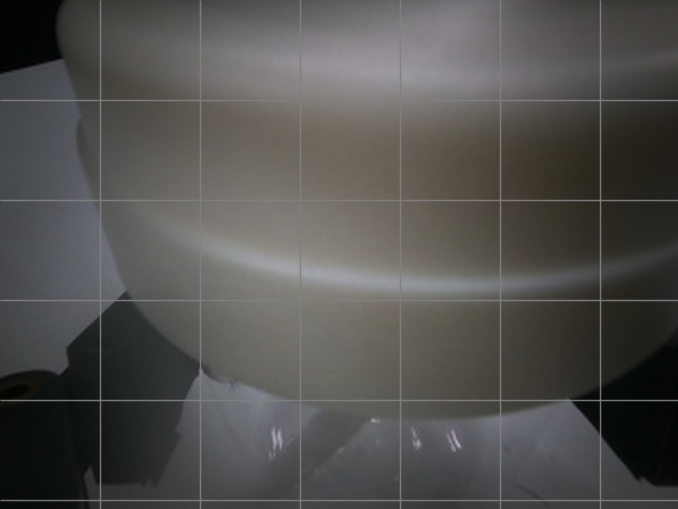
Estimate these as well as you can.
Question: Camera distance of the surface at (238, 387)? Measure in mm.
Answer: 136 mm

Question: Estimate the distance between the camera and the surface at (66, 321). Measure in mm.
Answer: 163 mm

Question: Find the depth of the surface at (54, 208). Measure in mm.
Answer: 218 mm

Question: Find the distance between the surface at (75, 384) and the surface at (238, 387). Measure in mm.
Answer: 73 mm

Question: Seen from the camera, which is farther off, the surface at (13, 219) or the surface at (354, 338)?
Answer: the surface at (13, 219)

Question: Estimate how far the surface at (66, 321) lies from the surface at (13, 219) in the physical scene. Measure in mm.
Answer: 82 mm

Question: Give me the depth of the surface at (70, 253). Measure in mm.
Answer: 192 mm

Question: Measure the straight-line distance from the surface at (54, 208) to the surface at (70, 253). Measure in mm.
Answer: 41 mm

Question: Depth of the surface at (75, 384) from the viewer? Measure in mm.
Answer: 66 mm

